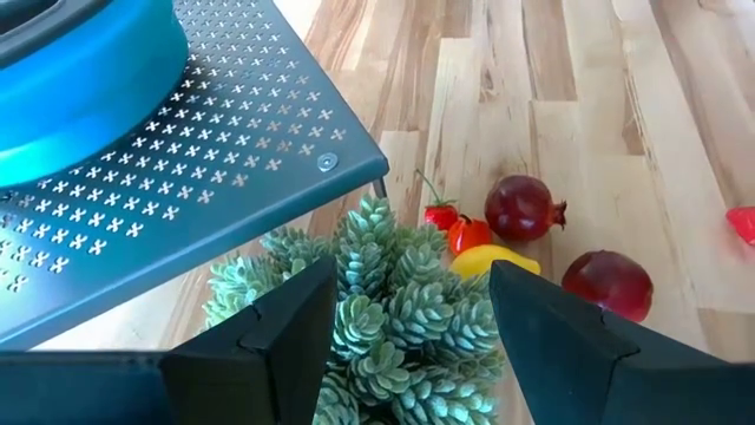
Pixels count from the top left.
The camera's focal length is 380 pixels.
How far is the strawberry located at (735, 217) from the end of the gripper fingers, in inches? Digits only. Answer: 11.4
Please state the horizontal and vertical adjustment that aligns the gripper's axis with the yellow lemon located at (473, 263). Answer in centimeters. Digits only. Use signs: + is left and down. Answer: (-5.1, 6.0)
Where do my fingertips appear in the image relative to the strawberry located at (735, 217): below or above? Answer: below
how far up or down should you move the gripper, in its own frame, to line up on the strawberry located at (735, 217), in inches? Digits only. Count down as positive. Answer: 1.5
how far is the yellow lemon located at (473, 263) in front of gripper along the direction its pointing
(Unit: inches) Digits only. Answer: 5.1
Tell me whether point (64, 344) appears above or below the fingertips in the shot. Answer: below
